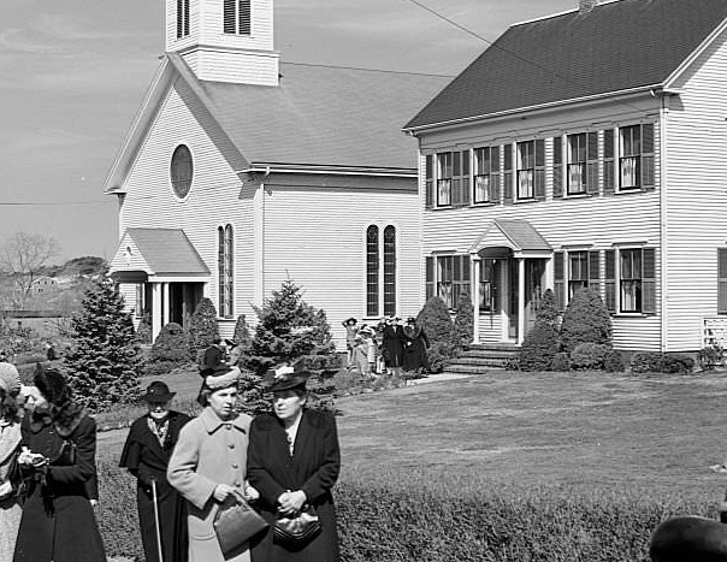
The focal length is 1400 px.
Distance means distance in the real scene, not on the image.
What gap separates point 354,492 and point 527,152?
84.0ft

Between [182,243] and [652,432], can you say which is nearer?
[652,432]

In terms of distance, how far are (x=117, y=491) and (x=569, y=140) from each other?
21.9 m

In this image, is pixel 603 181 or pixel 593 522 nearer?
pixel 593 522

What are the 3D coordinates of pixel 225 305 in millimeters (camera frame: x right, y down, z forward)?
(-3960, 693, 40253)

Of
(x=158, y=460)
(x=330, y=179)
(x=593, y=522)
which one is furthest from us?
(x=330, y=179)

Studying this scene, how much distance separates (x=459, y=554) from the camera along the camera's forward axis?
9.05 m

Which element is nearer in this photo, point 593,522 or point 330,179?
point 593,522

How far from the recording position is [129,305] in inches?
1686

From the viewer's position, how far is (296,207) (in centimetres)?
3940

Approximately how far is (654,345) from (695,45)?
660 cm

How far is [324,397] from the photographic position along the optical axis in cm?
2294

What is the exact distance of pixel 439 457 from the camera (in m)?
19.7

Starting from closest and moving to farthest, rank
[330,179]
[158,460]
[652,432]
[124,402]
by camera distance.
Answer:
[158,460] < [652,432] < [124,402] < [330,179]

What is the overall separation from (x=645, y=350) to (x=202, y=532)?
23.1m

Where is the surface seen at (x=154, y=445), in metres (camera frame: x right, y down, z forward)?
(-1.65, 1.30, 11.10)

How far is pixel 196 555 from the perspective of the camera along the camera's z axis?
8.85 metres

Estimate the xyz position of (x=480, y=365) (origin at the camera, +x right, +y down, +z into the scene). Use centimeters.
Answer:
(278, 199, 3367)

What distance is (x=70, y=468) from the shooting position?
9.03 metres

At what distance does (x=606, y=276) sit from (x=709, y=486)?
57.7 feet

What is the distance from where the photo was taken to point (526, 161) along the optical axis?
115ft

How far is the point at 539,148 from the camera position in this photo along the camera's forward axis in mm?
34386

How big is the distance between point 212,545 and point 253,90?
113 feet
